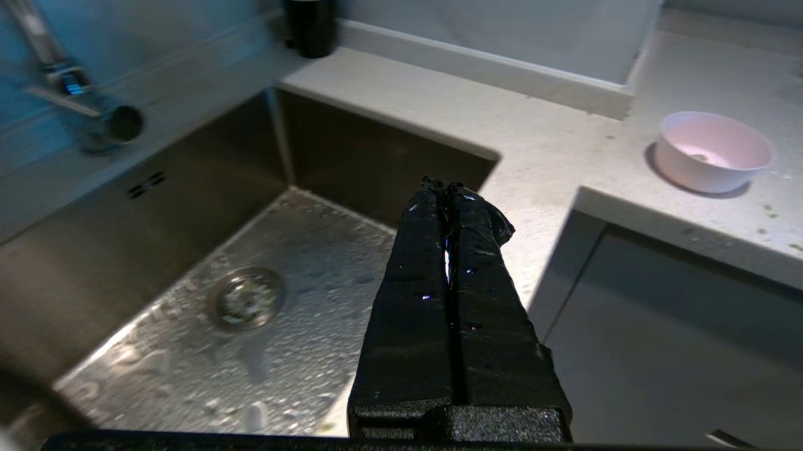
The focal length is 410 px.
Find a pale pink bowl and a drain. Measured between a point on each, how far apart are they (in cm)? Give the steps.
Pale pink bowl: at (715, 152), depth ~ 52.5 cm
Drain: at (246, 296), depth ~ 61.8 cm
Gap in the image plane ~ 67.0 cm
Depth gap = 61.8 - 52.5 = 9.3 cm
Distance = sqrt(gap in the image plane**2 + depth gap**2) = sqrt(67.0**2 + 9.3**2) = 67.6 cm
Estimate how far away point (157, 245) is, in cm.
57.7
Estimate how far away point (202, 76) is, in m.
0.645
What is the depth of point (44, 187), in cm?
47.0
